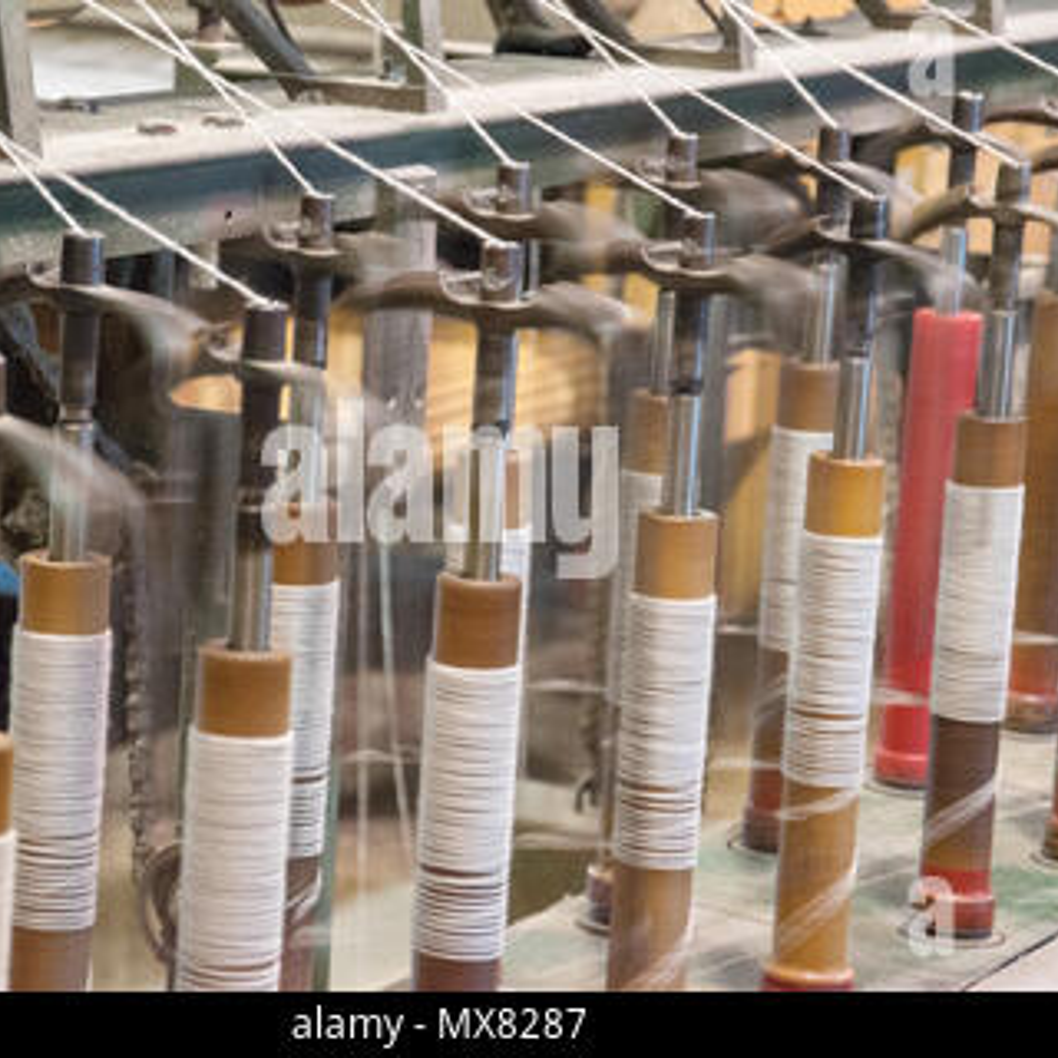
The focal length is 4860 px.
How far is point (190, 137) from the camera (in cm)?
181.2
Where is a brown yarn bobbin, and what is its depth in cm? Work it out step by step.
Pixel: (824, 831)
Opposite edges: (805, 990), (844, 461)
Size in pixels = √((844 − 805)² + (990 − 461)²) = 530 px
Real size ≈ 19.6 cm
Distance = focal length × real size ÷ size in pixels = 4860 × 19.6 ÷ 530 = 179.7 cm
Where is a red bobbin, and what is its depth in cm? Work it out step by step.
Pixel: (920, 533)
Opposite edges: (894, 785), (947, 315)
Size in pixels = √((947 − 894)² + (785 − 315)²) = 473 px
Real size ≈ 19.9 cm
Distance = focal length × real size ÷ size in pixels = 4860 × 19.9 ÷ 473 = 204.5 cm
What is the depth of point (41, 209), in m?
1.715
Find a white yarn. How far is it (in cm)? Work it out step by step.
Pixel: (467, 811)
Opposite edges: (457, 960), (474, 669)
Size in pixels = √((474 − 457)² + (960 − 669)²) = 291 px
Real size ≈ 9.7 cm
Distance = focal length × real size ÷ size in pixels = 4860 × 9.7 ÷ 291 = 162.0 cm
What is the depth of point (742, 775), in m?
2.004
